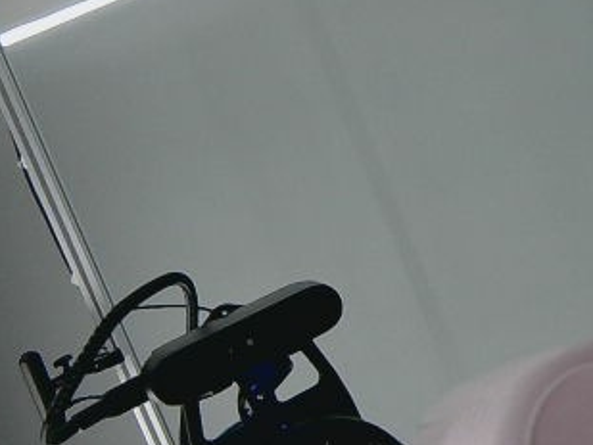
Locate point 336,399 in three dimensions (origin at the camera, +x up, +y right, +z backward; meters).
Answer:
(-0.075, 0.018, -0.387)

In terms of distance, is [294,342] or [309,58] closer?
[294,342]

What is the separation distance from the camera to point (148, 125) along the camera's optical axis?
2.268m

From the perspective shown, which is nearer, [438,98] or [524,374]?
[524,374]

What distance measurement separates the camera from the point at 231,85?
7.293 ft

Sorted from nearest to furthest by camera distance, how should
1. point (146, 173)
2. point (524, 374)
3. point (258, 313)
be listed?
point (524, 374) → point (258, 313) → point (146, 173)

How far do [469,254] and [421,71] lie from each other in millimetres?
471

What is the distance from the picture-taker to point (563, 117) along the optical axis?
6.958 ft

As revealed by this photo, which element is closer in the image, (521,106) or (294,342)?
(294,342)

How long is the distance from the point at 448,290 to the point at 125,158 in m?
0.869

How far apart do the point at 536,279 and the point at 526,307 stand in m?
0.077

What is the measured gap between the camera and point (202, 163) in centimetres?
226.6

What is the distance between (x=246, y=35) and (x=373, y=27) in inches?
12.24

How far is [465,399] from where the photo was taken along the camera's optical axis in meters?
0.281

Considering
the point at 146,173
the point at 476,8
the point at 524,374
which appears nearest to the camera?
the point at 524,374

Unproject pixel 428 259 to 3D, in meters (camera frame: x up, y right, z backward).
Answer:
(-0.095, 0.331, -2.227)

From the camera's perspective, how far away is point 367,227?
2.235 metres

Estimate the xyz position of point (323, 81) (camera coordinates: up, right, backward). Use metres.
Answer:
(0.347, 0.065, -2.191)

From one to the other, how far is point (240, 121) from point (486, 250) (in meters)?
0.689

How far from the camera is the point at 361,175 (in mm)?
2215

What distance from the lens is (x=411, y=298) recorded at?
7.378ft

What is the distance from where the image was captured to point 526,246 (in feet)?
7.170

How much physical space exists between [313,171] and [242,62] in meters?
0.320
